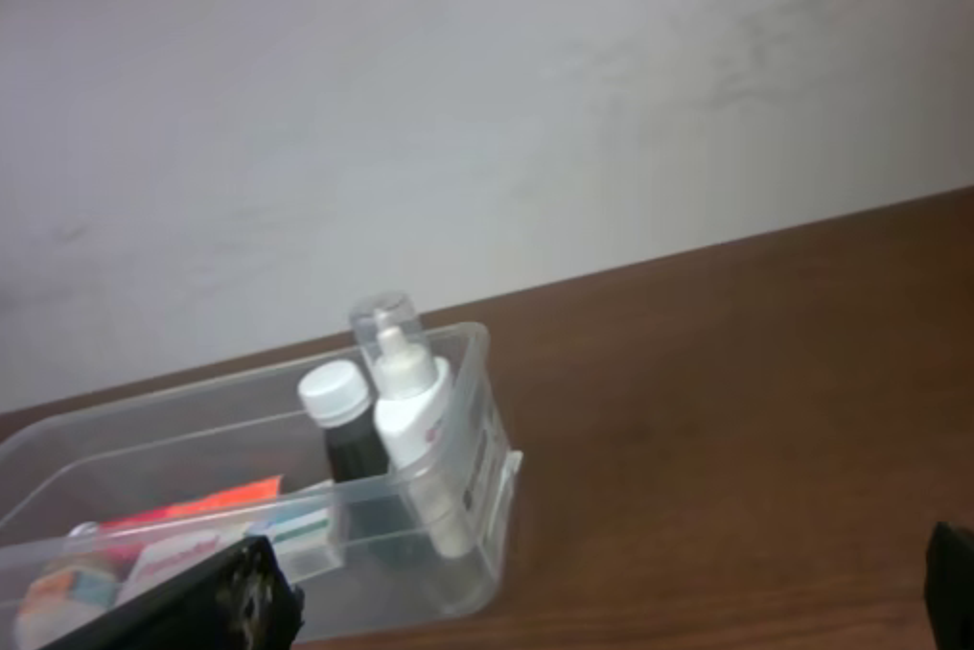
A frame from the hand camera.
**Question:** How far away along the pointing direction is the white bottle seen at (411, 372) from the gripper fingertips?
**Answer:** 19.3 cm

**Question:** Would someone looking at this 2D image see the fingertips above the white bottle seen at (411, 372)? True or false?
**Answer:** False

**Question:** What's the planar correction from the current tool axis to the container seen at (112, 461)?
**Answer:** Left by 31.3 cm; down by 17.2 cm

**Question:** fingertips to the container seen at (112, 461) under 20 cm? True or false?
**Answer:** False

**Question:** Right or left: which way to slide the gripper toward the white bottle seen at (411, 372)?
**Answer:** Left

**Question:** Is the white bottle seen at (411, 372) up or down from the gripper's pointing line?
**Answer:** Down

